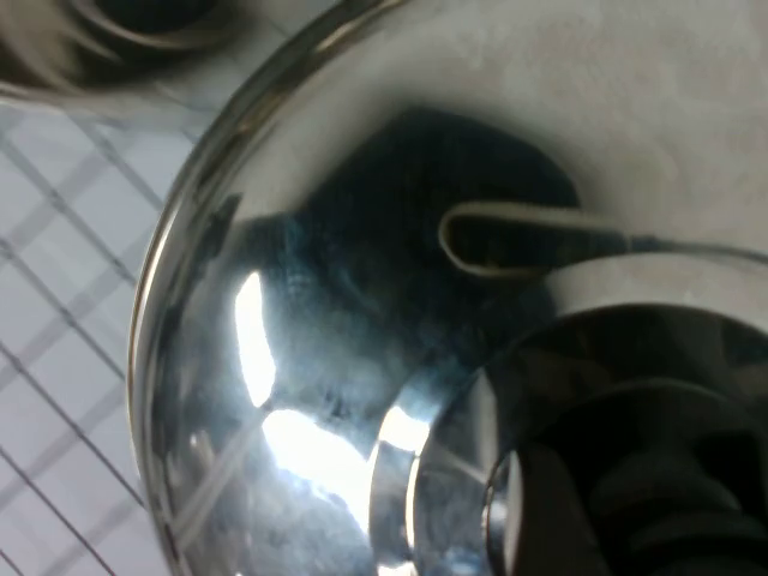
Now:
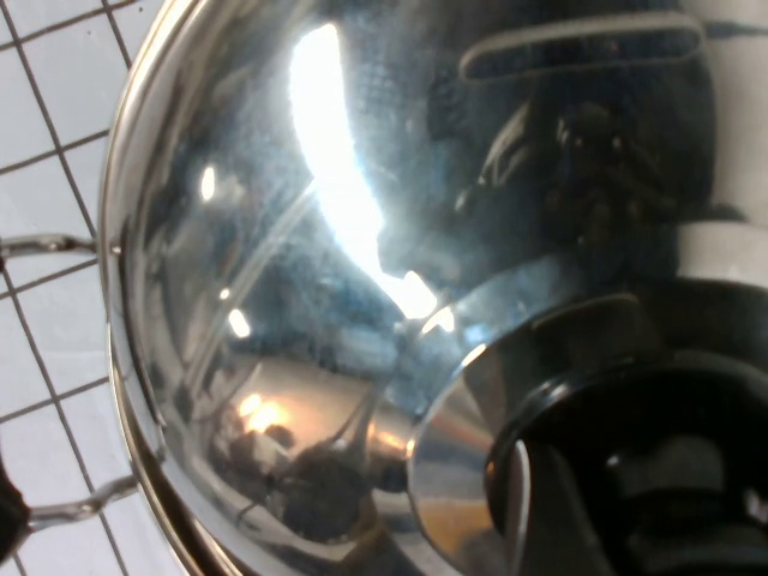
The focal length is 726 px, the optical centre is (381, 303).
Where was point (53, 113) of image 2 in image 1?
out of view
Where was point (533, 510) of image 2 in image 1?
on the gripper
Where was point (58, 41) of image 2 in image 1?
out of view
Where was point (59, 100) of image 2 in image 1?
out of view
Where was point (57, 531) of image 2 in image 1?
out of view
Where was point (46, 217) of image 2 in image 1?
out of view
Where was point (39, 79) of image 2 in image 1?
out of view
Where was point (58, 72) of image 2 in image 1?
out of view
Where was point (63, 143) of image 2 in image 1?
out of view
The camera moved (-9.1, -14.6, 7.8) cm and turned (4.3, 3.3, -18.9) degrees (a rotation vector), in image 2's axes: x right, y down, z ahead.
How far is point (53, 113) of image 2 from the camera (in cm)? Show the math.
In image 1: out of view, so can't triangulate
Depth by eye ≈ 32.5 cm
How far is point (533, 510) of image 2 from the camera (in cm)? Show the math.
In image 1: it moves with the camera, so can't triangulate
Depth by eye ≈ 9.2 cm
